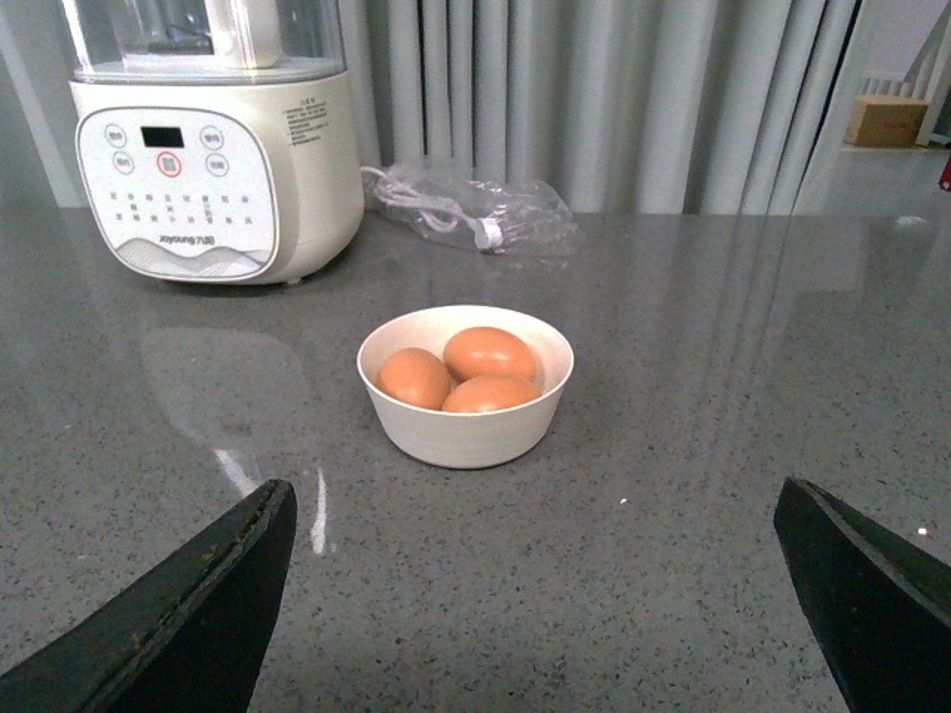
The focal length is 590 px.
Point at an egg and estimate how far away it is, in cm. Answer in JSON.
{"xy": [413, 378], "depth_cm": 31.7}
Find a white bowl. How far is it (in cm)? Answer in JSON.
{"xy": [434, 437], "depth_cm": 29.5}
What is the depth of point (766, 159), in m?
0.695
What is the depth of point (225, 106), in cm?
41.6
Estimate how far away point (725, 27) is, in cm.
63.5
